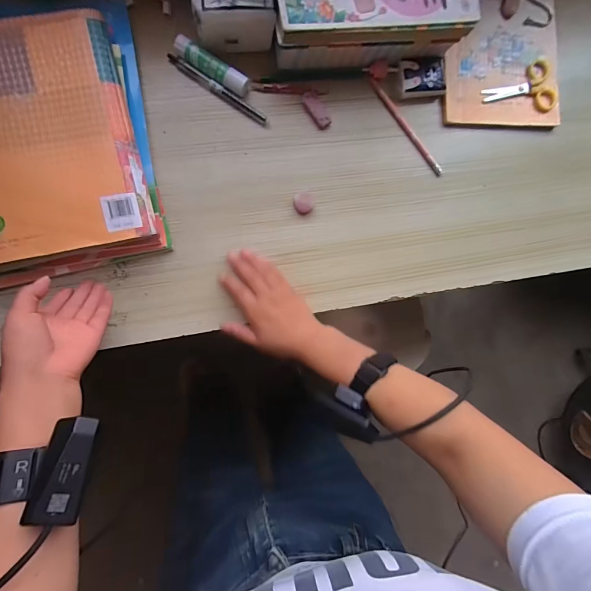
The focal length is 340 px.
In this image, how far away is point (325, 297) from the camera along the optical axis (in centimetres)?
47.8

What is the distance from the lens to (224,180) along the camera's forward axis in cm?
45.1

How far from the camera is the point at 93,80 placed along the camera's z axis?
38.5cm

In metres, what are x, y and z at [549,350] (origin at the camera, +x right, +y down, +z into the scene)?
(0.939, 0.202, 1.259)

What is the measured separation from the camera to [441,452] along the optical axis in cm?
30.1

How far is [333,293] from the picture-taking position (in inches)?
19.02

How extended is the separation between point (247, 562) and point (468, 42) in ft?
2.33

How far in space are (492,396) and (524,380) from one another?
133mm

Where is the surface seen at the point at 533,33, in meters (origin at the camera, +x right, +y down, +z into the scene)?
(0.353, -0.388, 0.505)

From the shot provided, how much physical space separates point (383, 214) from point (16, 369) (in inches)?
18.54

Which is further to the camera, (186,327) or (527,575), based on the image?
(186,327)

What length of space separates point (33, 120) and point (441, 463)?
54.8cm

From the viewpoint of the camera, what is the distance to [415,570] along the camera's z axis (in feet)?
0.72

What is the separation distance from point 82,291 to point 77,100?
216 mm

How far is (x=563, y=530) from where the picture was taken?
0.653 feet

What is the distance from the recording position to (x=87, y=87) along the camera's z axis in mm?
385

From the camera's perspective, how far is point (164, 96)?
0.43 meters

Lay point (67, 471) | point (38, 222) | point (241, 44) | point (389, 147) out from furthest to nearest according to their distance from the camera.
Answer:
point (389, 147), point (241, 44), point (38, 222), point (67, 471)

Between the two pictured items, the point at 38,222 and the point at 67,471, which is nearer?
the point at 67,471

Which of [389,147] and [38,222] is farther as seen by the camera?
[389,147]

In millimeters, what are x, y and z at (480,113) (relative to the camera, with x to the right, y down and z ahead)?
(268, -265, 496)

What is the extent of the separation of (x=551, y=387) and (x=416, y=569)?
143.8 centimetres

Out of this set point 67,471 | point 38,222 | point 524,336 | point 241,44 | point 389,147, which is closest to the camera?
point 67,471
